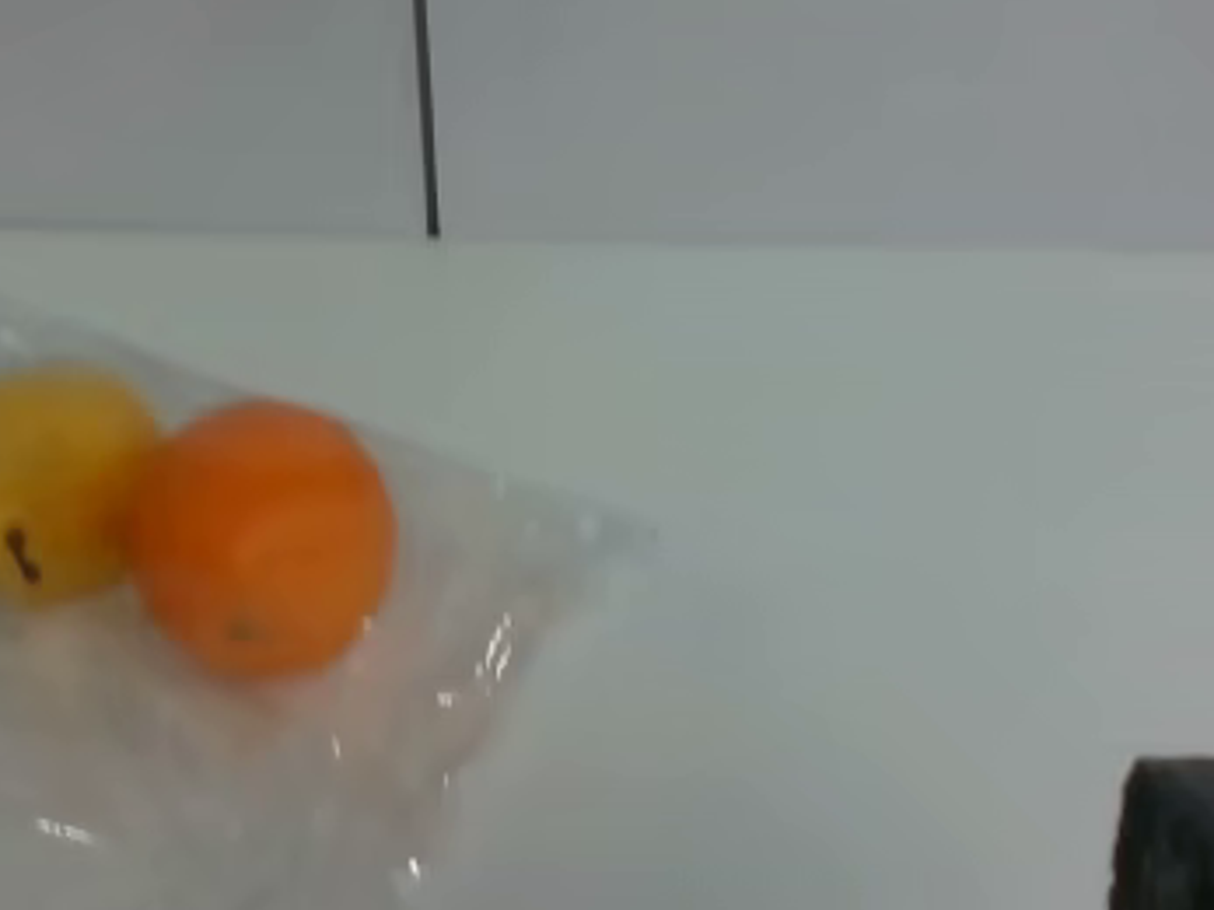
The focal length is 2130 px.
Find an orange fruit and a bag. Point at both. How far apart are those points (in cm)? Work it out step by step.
Orange fruit: pixel (260, 537), depth ≈ 57.4 cm
Bag: pixel (173, 834), depth ≈ 56.8 cm
Difference across the image ≈ 8.2 cm
Depth difference = 57.4 - 56.8 = 0.6 cm
Total distance = √(difference across the image² + depth difference²) = √(8.2² + 0.6²) = 8.2 cm
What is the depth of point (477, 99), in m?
0.747
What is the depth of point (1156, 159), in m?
0.738
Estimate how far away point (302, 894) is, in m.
0.550
